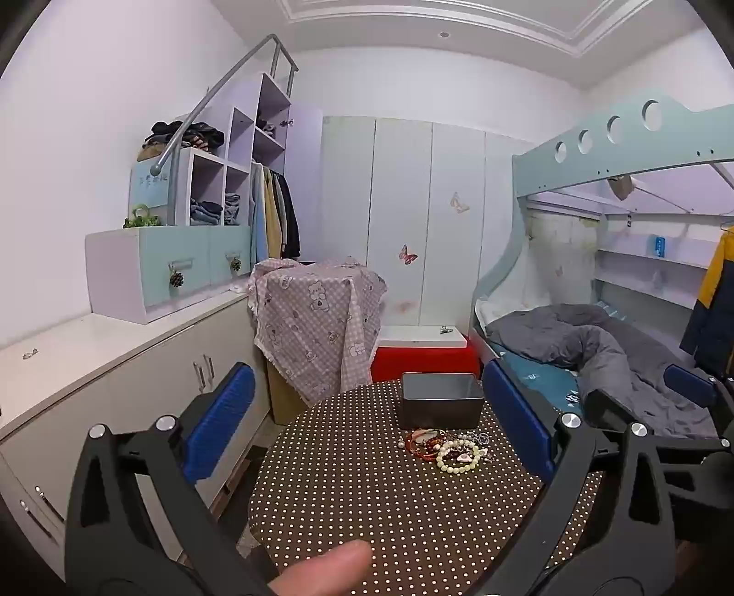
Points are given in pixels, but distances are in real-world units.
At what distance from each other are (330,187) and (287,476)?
70.16 inches

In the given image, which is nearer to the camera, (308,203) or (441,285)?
(308,203)

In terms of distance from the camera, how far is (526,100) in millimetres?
1642

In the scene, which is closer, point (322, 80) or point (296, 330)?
point (296, 330)

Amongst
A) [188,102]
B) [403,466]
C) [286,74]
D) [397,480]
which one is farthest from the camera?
[286,74]

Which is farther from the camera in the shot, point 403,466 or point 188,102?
point 188,102

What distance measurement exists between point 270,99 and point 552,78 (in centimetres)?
230.3

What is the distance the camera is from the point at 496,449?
14.53 inches

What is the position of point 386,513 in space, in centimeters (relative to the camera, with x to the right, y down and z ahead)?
(2.1, 28.0, 26.0)

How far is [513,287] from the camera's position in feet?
6.16

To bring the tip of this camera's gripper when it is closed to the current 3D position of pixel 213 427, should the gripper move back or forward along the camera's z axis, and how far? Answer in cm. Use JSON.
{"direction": "back", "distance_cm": 5.8}

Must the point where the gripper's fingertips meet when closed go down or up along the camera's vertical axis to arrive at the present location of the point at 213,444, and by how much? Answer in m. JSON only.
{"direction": "down", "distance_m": 0.017}

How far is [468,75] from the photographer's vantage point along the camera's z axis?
1645 millimetres

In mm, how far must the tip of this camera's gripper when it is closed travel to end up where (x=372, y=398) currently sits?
453

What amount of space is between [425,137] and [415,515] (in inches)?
78.94

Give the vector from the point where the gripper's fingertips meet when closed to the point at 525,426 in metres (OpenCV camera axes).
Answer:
(0.050, 0.011, -0.059)

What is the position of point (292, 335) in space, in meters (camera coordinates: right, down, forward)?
(-0.345, 0.237, 1.242)

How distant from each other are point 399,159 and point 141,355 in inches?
70.96

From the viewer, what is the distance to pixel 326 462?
35.4 cm

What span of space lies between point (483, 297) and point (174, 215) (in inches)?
73.56

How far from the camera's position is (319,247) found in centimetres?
184.5

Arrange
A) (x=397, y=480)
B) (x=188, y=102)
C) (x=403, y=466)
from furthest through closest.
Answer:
(x=188, y=102) → (x=403, y=466) → (x=397, y=480)

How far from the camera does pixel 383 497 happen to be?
28.9cm

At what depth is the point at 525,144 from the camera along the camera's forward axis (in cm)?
170.2

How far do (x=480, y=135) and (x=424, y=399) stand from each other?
192.9 cm

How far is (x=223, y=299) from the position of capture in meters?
1.01

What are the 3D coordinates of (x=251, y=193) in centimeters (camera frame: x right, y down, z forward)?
(-60.1, -46.4, 131.6)
